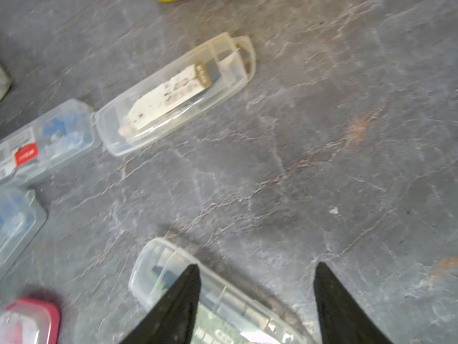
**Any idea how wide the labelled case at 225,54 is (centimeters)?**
5.0

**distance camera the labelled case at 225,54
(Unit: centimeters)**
15.3

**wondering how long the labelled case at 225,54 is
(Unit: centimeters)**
14.4

